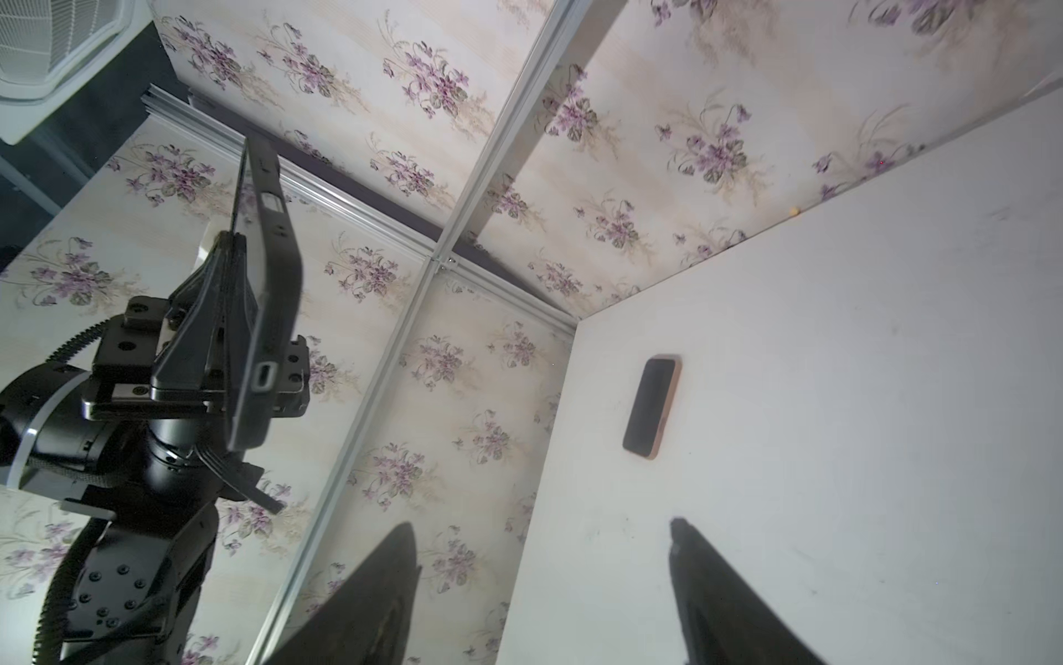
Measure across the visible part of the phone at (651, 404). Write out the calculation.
Physical span ≈ 15.2 cm
Opposite edges: (638, 454), (665, 355)
Span in pixels = √((665 - 638)² + (454 - 355)²) = 103 px
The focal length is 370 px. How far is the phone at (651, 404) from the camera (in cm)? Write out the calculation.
Depth = focal length × physical span / span in pixels = 370 × 15.2 / 103 = 54.6 cm
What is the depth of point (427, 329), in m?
0.847
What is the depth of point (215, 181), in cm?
71.2
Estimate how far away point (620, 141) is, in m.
0.562
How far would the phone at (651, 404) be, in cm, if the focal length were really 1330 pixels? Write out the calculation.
Depth = focal length × physical span / span in pixels = 1330 × 15.2 / 103 = 196.3 cm
